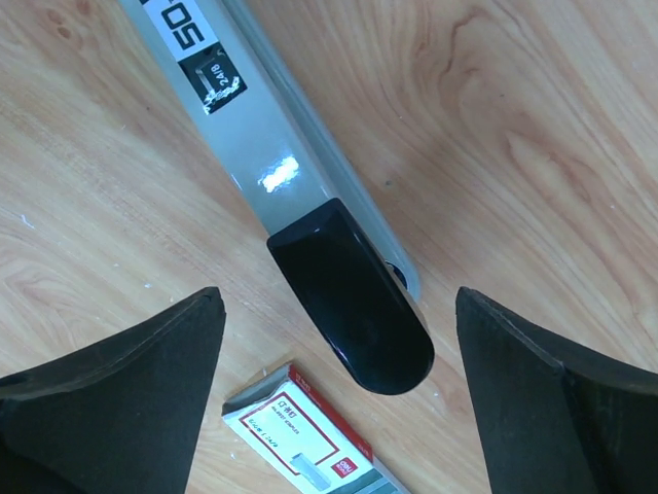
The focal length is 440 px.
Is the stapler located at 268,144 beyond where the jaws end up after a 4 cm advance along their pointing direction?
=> No
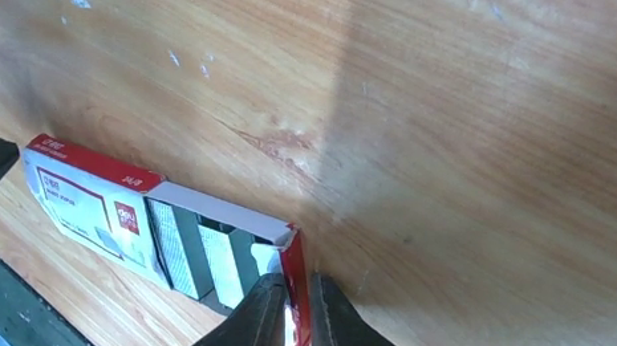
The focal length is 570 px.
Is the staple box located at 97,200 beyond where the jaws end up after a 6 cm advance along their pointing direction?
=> No
